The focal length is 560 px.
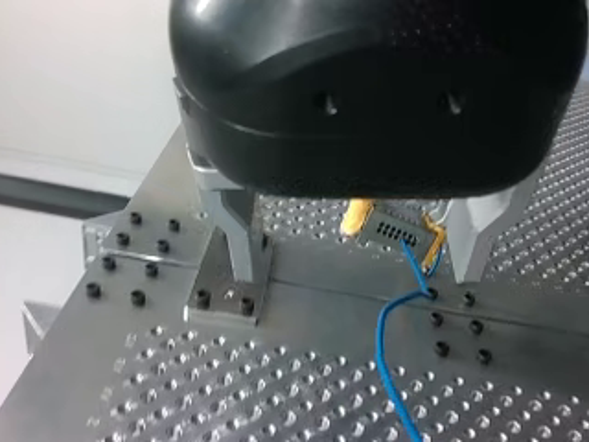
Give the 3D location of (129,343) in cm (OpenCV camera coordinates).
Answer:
(-10.2, 7.6, 34.9)

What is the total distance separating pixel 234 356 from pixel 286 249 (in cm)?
12.2

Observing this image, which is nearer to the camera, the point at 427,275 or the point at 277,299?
the point at 277,299

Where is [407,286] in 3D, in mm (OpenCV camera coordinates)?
(90, 52, 441)

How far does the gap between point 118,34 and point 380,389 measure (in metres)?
1.400

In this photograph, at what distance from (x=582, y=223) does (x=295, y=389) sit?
15.55 inches

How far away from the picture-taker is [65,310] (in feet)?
1.195

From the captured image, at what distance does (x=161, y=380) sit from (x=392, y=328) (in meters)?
0.164

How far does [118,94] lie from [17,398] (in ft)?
4.653

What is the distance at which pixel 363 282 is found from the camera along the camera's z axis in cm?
43.5

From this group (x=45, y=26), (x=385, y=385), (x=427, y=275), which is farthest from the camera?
(x=45, y=26)

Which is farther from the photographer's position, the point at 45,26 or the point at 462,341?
the point at 45,26

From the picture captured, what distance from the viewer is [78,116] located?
1.659 metres

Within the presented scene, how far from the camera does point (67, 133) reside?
1.690m

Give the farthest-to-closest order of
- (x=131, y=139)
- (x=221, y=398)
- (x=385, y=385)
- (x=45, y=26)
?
(x=131, y=139)
(x=45, y=26)
(x=385, y=385)
(x=221, y=398)

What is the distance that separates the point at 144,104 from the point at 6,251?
0.536 meters

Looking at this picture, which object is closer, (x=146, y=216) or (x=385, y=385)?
(x=385, y=385)

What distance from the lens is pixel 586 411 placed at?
1.174 ft

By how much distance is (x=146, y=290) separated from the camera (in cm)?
39.1

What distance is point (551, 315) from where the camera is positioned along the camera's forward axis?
1.436ft

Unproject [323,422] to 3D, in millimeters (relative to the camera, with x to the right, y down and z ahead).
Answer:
(17, 117, 322)

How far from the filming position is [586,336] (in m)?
0.424

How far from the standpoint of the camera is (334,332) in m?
0.384
